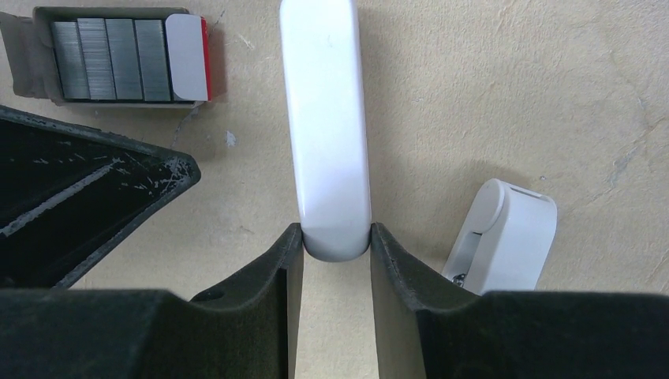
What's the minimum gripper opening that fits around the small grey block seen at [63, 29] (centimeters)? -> Something like 1.2 cm.
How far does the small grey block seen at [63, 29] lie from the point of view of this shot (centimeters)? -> 15.0 cm, roughly.
